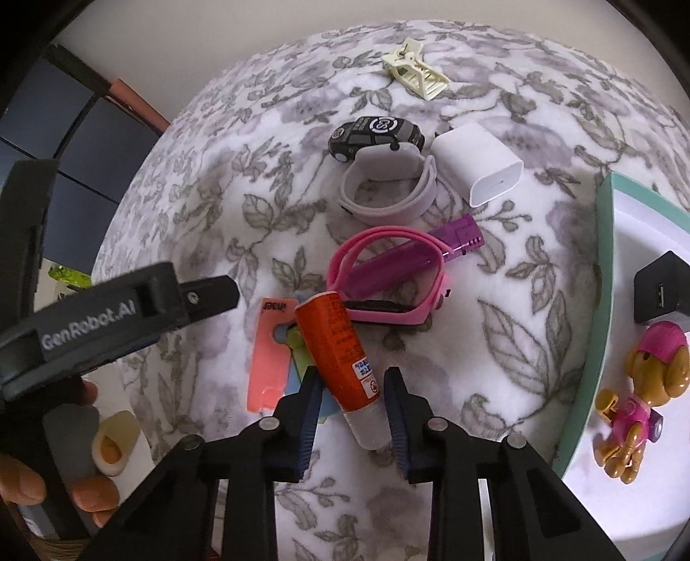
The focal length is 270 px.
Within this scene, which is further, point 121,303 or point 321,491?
point 321,491

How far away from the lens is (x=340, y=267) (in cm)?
13.4

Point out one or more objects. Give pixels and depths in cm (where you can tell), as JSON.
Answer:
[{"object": "salmon card", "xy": [267, 353], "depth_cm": 14.6}, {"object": "clear cap", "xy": [368, 427]}, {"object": "teal-rimmed white tray", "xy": [603, 241]}, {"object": "black toy car", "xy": [375, 133], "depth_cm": 14.8}, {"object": "white charger", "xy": [478, 170], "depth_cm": 11.7}, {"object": "black charger", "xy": [664, 288]}]

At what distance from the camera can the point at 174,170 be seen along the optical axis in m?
0.33

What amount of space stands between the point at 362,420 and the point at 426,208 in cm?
12.3

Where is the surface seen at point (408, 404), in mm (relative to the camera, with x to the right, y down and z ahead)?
(21, 37, 91)

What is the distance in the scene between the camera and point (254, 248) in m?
0.20

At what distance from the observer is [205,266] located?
8.55 inches

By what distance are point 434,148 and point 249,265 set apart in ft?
0.51

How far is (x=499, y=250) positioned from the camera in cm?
12.9

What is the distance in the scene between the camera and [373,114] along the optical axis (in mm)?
189

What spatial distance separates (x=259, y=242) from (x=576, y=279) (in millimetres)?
218

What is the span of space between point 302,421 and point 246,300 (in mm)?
127

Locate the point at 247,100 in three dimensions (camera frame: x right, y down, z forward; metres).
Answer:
(-0.159, -0.315, 0.299)

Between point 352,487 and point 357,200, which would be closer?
point 352,487

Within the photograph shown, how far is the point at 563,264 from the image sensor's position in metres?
0.11

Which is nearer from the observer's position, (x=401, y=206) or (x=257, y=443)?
(x=257, y=443)

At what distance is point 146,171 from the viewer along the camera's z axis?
427mm
